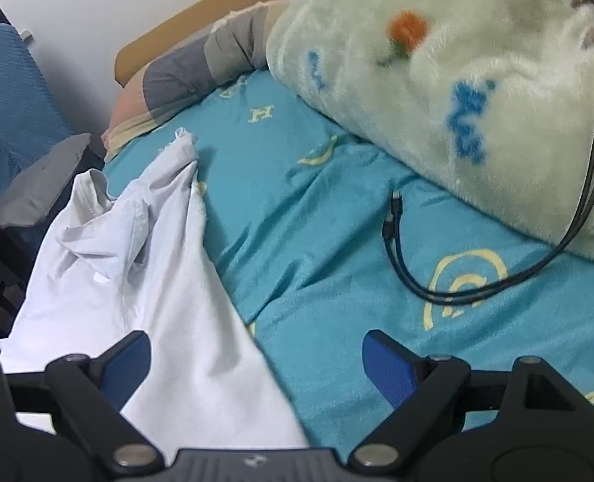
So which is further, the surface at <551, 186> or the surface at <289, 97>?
The surface at <289, 97>.

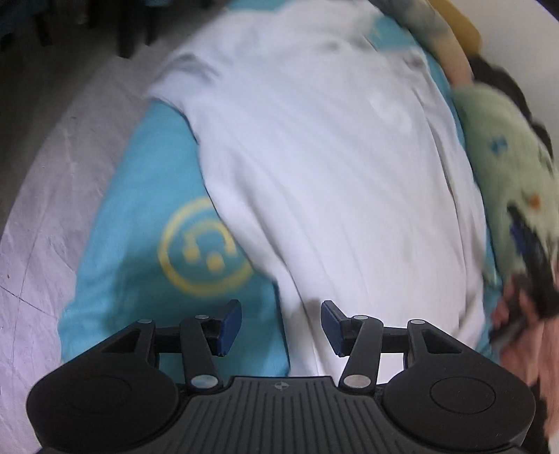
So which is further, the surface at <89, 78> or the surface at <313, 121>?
The surface at <89, 78>.

